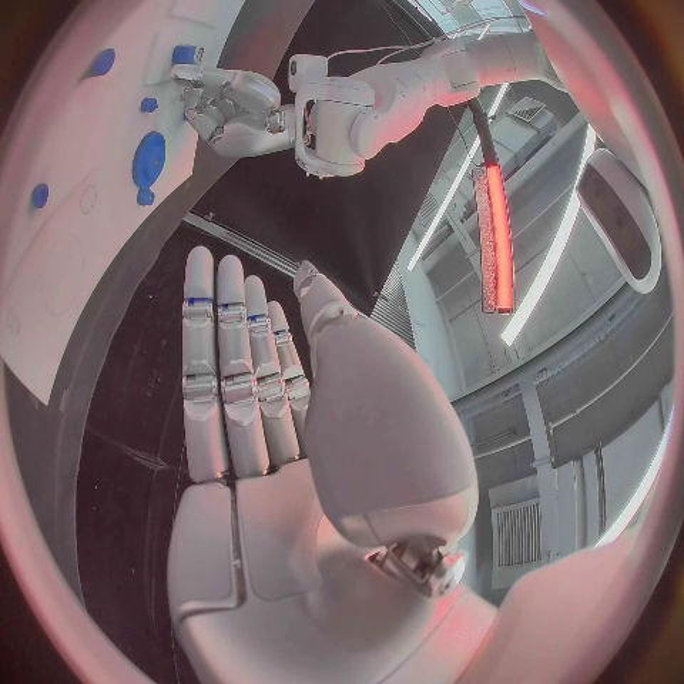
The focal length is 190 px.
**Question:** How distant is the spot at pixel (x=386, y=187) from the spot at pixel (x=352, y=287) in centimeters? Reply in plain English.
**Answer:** Approximately 61.3 cm.

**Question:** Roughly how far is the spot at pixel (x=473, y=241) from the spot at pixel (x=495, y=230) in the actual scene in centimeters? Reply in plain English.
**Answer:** Just about 246.1 cm.

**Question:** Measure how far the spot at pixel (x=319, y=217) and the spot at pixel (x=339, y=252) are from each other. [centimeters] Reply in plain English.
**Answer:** Roughly 24.1 cm.

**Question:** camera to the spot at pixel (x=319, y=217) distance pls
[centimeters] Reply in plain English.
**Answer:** It's 106.6 cm away.

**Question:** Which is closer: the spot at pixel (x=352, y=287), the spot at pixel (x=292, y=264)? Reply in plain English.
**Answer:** That's the spot at pixel (x=292, y=264).

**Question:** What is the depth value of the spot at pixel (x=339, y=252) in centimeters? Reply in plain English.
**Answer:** Approximately 123.1 cm.

